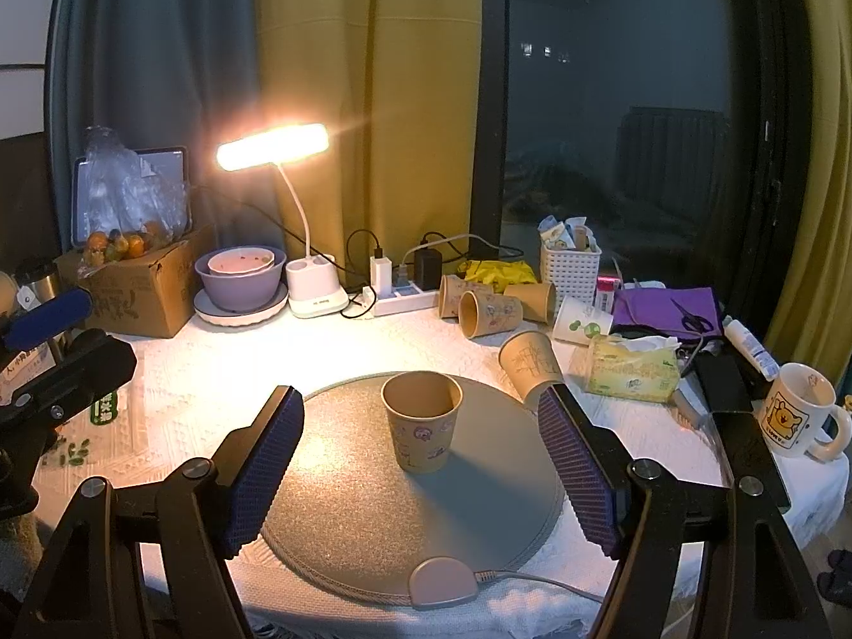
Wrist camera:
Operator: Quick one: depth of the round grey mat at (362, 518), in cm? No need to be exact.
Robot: Roughly 30 cm from the viewpoint.
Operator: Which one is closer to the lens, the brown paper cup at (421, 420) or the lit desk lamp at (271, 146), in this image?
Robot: That would be the brown paper cup.
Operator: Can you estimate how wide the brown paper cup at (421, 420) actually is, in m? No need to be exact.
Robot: 0.06 m
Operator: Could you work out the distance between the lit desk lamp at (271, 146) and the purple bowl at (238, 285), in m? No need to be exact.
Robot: About 0.23 m, straight-line.
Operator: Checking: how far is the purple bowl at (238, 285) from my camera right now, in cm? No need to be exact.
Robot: The depth is 58 cm.
